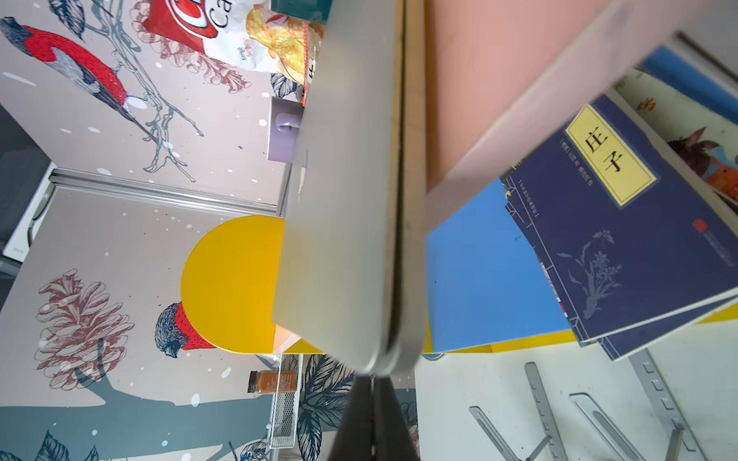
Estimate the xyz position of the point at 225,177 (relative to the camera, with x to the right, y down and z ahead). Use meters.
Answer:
(-0.373, -0.130, 0.726)

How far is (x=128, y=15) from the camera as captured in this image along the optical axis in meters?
0.400

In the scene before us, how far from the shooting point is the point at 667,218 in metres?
0.200

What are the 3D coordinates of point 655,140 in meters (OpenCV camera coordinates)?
(0.219, -0.064, 0.209)

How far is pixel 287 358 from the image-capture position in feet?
2.169

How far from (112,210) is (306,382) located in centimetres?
64.6

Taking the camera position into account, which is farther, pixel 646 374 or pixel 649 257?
pixel 646 374

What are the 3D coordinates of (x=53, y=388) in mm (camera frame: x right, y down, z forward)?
(-647, 301, 580)

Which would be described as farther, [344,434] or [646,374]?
[646,374]

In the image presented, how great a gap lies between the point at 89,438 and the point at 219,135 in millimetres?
639

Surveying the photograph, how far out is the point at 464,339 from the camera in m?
0.420

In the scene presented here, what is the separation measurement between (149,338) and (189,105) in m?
0.510

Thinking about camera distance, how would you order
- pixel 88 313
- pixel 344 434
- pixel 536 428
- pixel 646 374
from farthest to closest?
pixel 88 313
pixel 536 428
pixel 646 374
pixel 344 434

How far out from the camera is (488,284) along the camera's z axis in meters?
0.391

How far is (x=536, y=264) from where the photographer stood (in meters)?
0.329

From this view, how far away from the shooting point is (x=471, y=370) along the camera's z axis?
0.590 metres

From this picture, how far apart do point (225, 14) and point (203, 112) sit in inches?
12.29

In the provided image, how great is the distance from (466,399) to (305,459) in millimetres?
422

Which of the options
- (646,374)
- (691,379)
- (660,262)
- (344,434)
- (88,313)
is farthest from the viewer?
(88,313)

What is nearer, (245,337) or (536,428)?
(245,337)

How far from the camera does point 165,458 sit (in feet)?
2.005

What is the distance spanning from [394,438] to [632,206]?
0.873ft

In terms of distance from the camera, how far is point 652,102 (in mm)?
216
